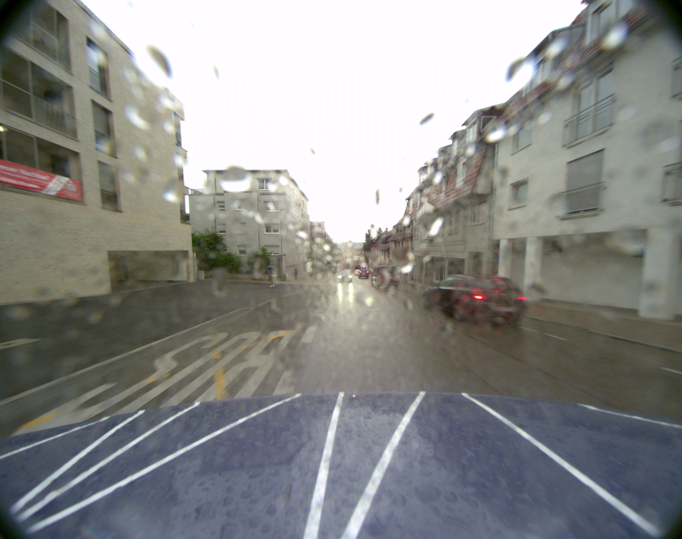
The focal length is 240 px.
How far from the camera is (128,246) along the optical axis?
13695 mm

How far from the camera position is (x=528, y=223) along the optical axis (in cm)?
1124

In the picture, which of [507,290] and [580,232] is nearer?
[507,290]

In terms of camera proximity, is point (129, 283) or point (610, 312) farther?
point (129, 283)

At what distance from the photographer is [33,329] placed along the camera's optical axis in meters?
6.19

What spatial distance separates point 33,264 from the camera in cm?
940

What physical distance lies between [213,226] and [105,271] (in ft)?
62.1

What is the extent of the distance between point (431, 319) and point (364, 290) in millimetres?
10123

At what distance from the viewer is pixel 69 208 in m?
10.7

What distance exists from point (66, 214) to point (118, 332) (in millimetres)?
8702

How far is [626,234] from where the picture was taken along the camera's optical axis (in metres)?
7.46

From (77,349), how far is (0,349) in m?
1.42

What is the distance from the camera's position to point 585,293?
10244mm

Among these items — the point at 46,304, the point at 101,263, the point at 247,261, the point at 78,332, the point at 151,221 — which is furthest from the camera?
the point at 247,261

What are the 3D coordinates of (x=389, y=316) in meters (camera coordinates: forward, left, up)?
(8.38, -1.64, -1.55)

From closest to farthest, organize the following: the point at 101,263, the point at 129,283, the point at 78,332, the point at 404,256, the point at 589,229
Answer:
1. the point at 78,332
2. the point at 589,229
3. the point at 101,263
4. the point at 129,283
5. the point at 404,256

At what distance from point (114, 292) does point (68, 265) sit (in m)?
4.43

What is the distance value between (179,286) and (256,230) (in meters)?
12.8

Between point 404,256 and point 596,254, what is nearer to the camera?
point 596,254

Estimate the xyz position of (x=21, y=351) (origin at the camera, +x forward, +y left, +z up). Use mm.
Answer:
(4715, 6311, -1553)

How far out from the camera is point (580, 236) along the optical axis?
886 centimetres

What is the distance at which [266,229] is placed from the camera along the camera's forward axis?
98.7ft

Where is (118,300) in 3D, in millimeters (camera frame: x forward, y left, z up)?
(11300, 10584, -1351)
